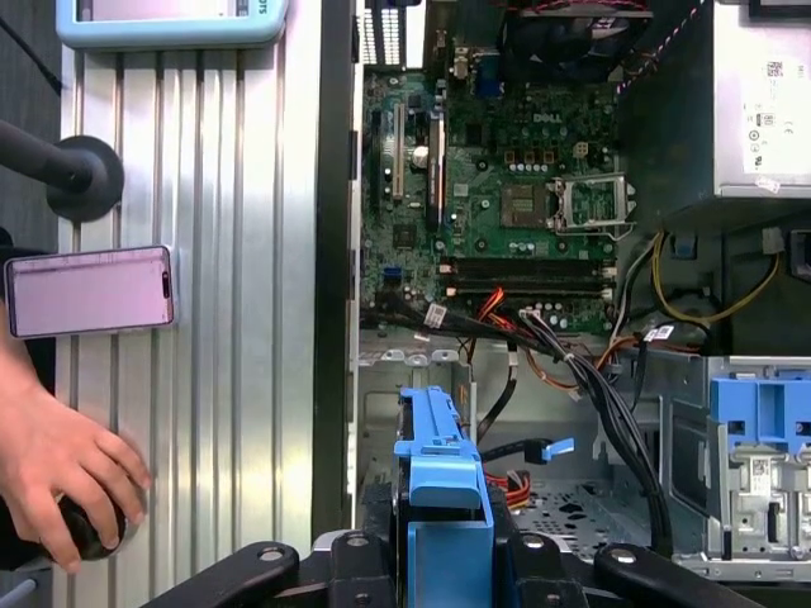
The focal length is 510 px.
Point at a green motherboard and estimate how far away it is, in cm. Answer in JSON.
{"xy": [494, 234], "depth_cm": 47.0}
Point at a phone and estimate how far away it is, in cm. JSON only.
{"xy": [119, 290], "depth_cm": 47.6}
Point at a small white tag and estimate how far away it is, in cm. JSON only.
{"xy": [435, 316], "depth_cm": 39.4}
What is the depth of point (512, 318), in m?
0.427
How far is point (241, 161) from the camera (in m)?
0.488
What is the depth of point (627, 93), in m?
0.461
